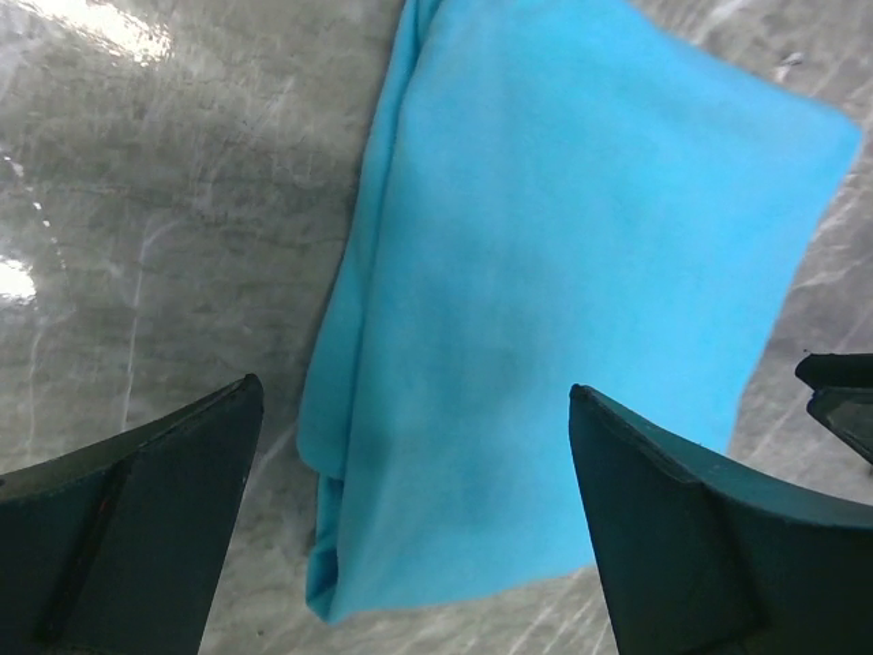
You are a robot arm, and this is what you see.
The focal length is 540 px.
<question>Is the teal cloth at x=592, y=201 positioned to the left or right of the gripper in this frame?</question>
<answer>Right</answer>
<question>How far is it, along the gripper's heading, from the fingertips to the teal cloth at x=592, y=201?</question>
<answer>0.069 m</answer>
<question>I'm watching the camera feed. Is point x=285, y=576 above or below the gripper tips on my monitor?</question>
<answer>Below</answer>
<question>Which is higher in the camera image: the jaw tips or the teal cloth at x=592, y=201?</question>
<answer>The teal cloth at x=592, y=201</answer>
